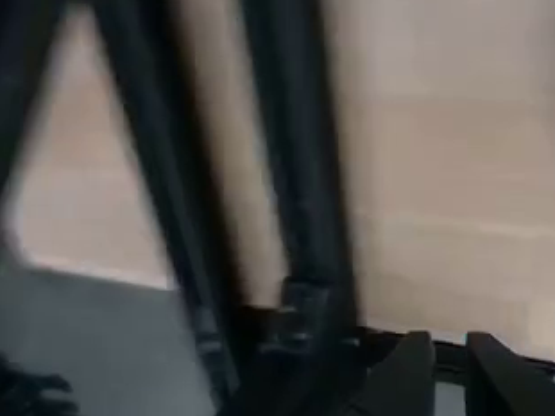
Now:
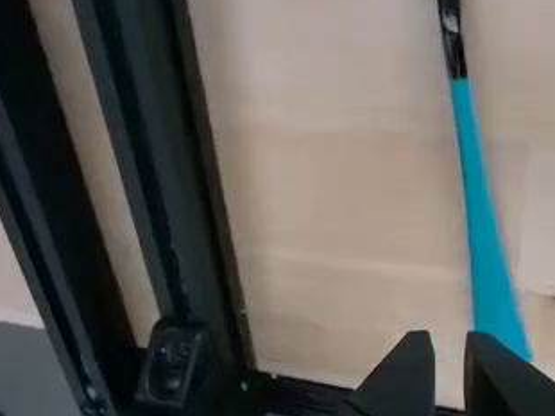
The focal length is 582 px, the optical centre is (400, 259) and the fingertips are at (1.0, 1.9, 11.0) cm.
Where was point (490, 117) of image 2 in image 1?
out of view
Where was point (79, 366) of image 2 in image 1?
[198, 324]
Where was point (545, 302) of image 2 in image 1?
out of view
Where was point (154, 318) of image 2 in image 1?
[276, 278]
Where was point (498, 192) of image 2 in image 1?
out of view
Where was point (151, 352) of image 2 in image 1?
[277, 308]
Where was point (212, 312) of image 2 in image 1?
[333, 271]
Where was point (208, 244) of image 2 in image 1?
[332, 207]
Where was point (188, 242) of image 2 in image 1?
[317, 206]
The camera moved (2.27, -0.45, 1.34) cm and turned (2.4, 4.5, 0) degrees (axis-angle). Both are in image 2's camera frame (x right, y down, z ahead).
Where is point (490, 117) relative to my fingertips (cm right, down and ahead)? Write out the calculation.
Same point in image 1: out of view, so can't triangulate
Depth by eye ≈ 15.0 cm
Right of the camera = (x - centre x) × depth / focal length = (490 - 400) × 15.0 / 582 = 2.3 cm
Down from the camera = (y - centre y) × depth / focal length = (117 - 259) × 15.0 / 582 = -3.7 cm
From the fingertips = (right, down, depth) - fingertips = (2.3, -3.7, 15.0) - (1.0, 1.9, 11.0) = (1.3, -5.6, 4.0) cm
Would the fingertips close on that exact spot? no
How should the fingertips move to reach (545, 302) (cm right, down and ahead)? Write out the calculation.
Same point in image 1: out of view, so can't triangulate
Depth by eye ≈ 17.4 cm
Right of the camera = (x - centre x) × depth / focal length = (545 - 400) × 17.4 / 582 = 4.3 cm
Down from the camera = (y - centre y) × depth / focal length = (302 - 259) × 17.4 / 582 = 1.3 cm
From the fingertips = (right, down, depth) - fingertips = (4.3, 1.3, 17.4) - (1.0, 1.9, 11.0) = (3.3, -0.6, 6.4) cm
Would the fingertips close on that exact spot? no
